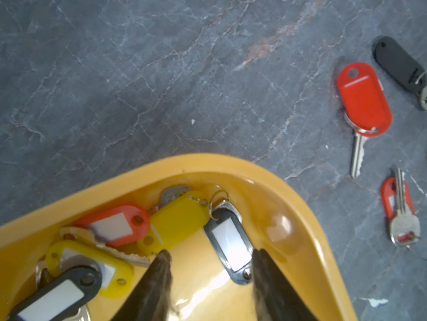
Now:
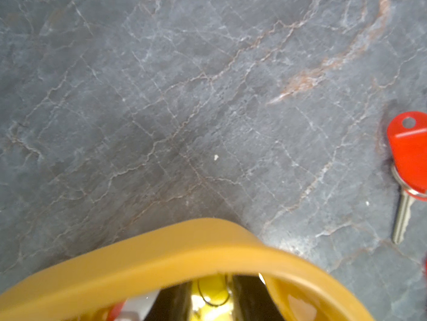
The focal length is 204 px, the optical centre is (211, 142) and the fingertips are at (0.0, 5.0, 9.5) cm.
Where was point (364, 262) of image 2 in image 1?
[328, 196]
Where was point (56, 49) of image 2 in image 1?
[43, 43]
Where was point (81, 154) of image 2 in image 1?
[76, 130]
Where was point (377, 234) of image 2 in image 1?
[337, 172]
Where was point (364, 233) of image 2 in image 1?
[326, 172]
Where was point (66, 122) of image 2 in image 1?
[60, 105]
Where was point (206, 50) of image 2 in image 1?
[174, 30]
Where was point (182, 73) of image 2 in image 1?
[156, 52]
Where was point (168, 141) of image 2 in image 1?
[150, 112]
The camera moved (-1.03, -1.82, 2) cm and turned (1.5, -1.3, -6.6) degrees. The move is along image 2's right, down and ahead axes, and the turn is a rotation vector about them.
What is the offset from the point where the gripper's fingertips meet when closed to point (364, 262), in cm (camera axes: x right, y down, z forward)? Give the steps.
In image 1: (328, 196)
Lens distortion: small, but non-square pixels can throw off triangulation
Depth ≈ 12.3 cm
Right of the camera ≈ 9.3 cm
Down from the camera ≈ 6.8 cm
Offset = (right, down, depth) − fingertips = (9.3, 6.8, 12.3) − (0.0, 5.0, 9.5) = (9.3, 1.8, 2.8) cm
If I closed now, would that point be between the fingertips? no
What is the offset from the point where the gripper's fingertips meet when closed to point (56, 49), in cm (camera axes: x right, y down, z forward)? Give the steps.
In image 1: (43, 43)
Lens distortion: small, but non-square pixels can throw off triangulation
Depth ≈ 10.5 cm
Right of the camera ≈ -8.0 cm
Down from the camera ≈ -4.5 cm
Offset = (right, down, depth) − fingertips = (-8.0, -4.5, 10.5) − (0.0, 5.0, 9.5) = (-8.0, -9.5, 1.0) cm
If I closed now, would that point be between the fingertips? no
